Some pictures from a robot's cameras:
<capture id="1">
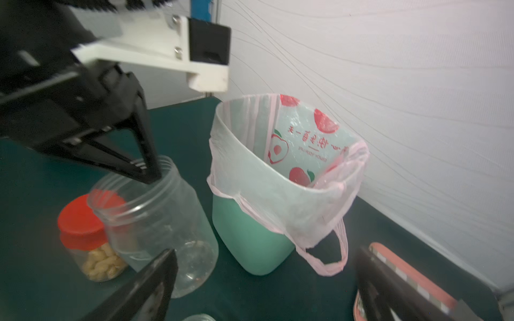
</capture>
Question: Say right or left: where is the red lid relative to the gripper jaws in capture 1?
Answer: left

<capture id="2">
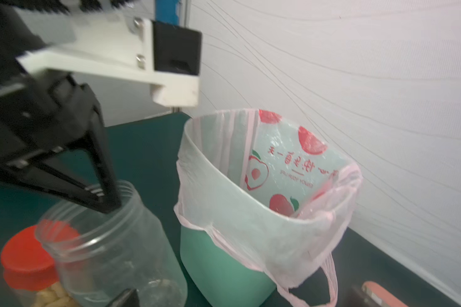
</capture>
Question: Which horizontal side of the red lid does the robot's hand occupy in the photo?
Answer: right

